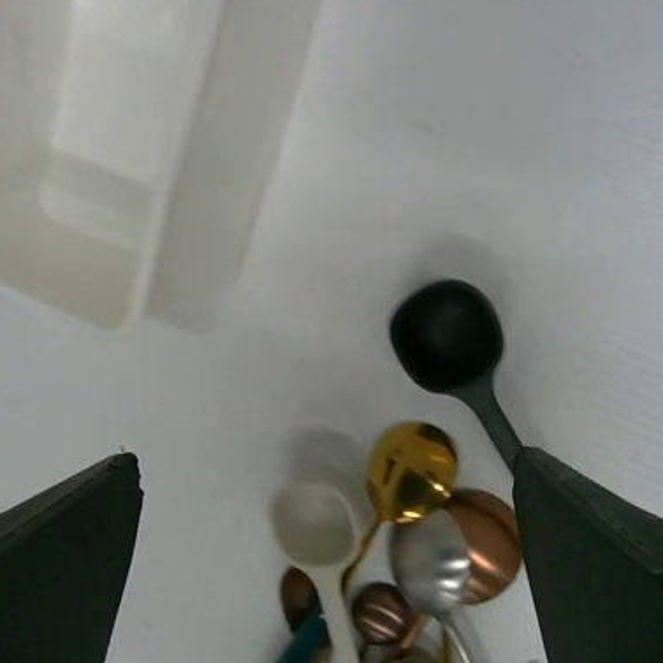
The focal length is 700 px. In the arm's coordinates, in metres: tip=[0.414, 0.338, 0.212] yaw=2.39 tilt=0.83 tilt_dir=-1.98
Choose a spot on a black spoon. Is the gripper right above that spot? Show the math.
Black spoon: at (445, 331)
Going straight down, the gripper lands at: (466, 383)
Error right in the picture ≈ -0.009 m
Error up in the picture ≈ 0.022 m
Picture right, in the arm's axes = (cos(yaw), sin(yaw)) = (cos(2.39), sin(2.39)) = (-0.731, 0.683)
Picture up, in the arm's axes = (-sin(yaw), cos(yaw)) = (-0.683, -0.731)
Move = error right · picture right + error up · picture up = -0.009 · (-0.731, 0.683) + 0.022 · (-0.683, -0.731) = (-0.008, -0.022) m
Target = tip + move = (0.414, 0.338) + (-0.008, -0.022) = (0.406, 0.316) m
Length of the move = √((-0.008)² + (-0.022)²) = 0.023 m
Lined up (within 0.02 m)? 0.023 ≥ 0.02, so no
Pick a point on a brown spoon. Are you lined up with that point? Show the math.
Brown spoon: at (298, 591)
Going straight down, the gripper lands at: (466, 383)
Error right in the picture ≈ -0.089 m
Error up in the picture ≈ -0.111 m
Picture right, in the arm's axes = (cos(yaw), sin(yaw)) = (cos(2.39), sin(2.39)) = (-0.731, 0.683)
Picture up, in the arm's axes = (-sin(yaw), cos(yaw)) = (-0.683, -0.731)
Move = error right · picture right + error up · picture up = -0.089 · (-0.731, 0.683) + (-0.111) · (-0.683, -0.731) = (0.141, 0.020) m
Target = tip + move = (0.414, 0.338) + (0.141, 0.020) = (0.555, 0.358) m
Length of the move = √(0.141² + 0.020²) = 0.142 m
Lined up (within 0.02 m)? 0.142 ≥ 0.02, so no
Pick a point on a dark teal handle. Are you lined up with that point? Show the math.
Dark teal handle: at (308, 639)
Going straight down, the gripper lands at: (466, 383)
Error right in the picture ≈ -0.082 m
Error up in the picture ≈ -0.133 m
Picture right, in the arm's axes = (cos(yaw), sin(yaw)) = (cos(2.39), sin(2.39)) = (-0.731, 0.683)
Picture up, in the arm's axes = (-sin(yaw), cos(yaw)) = (-0.683, -0.731)
Move = error right · picture right + error up · picture up = -0.082 · (-0.731, 0.683) + (-0.133) · (-0.683, -0.731) = (0.151, 0.041) m
Target = tip + move = (0.414, 0.338) + (0.151, 0.041) = (0.565, 0.379) m
Length of the move = √(0.151² + 0.041²) = 0.156 m
Lined up (within 0.02 m)? 0.156 ≥ 0.02, so no
